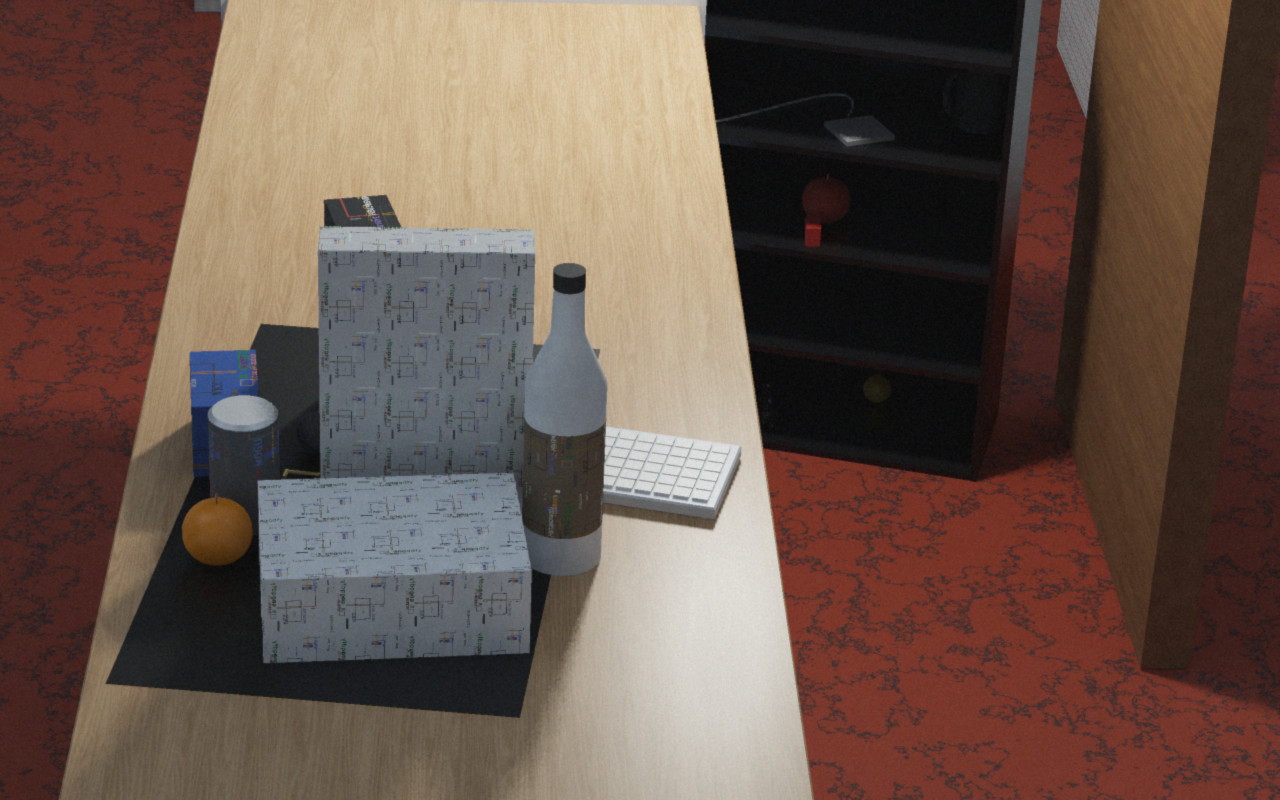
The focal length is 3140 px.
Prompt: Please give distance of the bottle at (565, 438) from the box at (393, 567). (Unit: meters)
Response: Approximately 0.21 m

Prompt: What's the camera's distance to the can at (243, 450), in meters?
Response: Approximately 2.93 m

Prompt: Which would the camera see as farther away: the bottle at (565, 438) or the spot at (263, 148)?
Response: The spot at (263, 148)

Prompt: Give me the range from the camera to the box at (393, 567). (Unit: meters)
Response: Approximately 2.78 m

